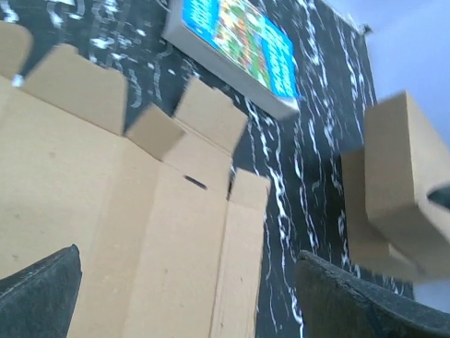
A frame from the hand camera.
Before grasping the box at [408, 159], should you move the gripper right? Yes.
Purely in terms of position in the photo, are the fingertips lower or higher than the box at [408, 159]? Lower.
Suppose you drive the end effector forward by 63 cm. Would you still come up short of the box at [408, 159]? No.
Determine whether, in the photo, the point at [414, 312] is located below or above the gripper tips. Below.
